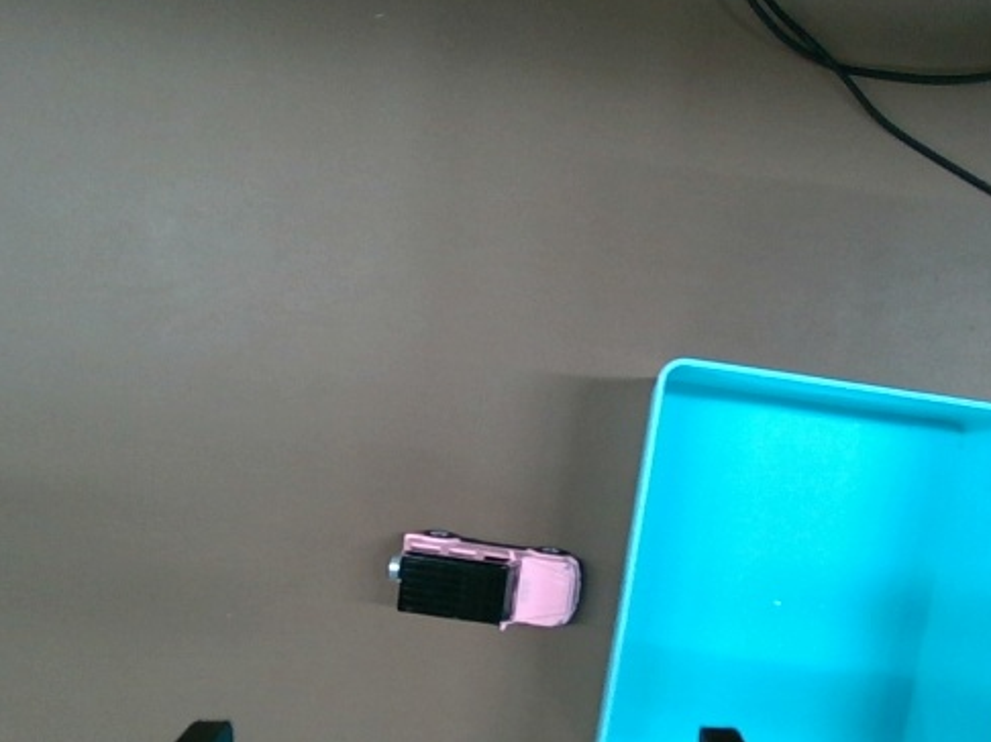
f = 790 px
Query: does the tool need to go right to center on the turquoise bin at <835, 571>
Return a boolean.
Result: True
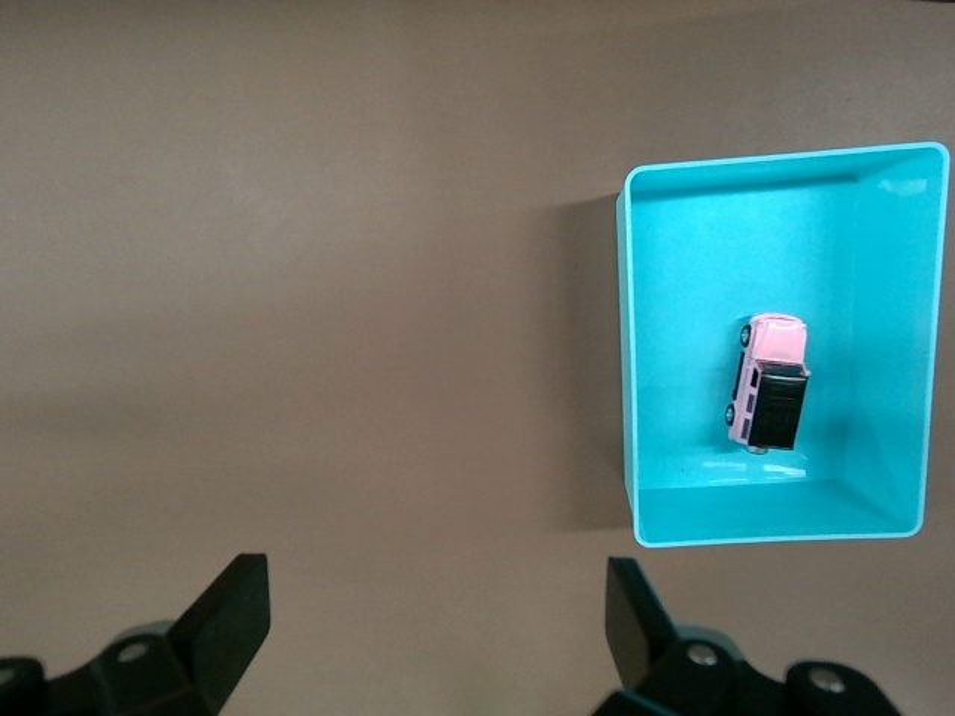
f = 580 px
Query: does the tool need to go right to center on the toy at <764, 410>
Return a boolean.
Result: True
